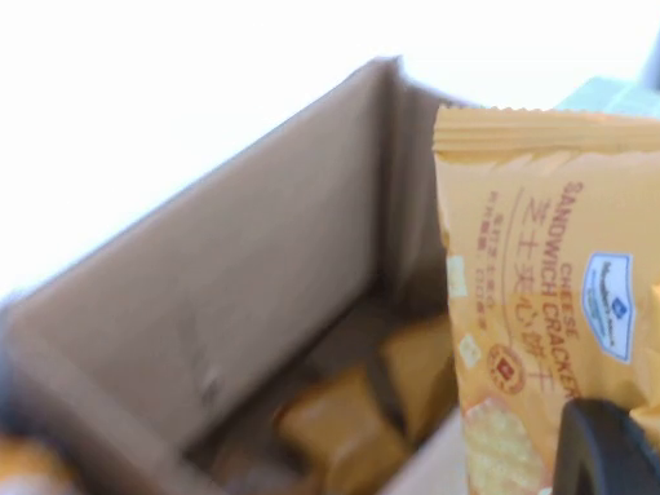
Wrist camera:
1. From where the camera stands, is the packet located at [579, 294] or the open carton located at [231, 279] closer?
The packet
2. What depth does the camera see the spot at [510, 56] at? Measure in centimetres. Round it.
Approx. 58 centimetres
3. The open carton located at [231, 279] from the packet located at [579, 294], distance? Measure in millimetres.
Approx. 344 millimetres
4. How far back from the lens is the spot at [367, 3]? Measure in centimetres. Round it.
Approx. 43 centimetres
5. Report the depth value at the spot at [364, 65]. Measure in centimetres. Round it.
Approx. 45 centimetres
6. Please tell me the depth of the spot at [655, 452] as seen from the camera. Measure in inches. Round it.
Approx. 4 inches
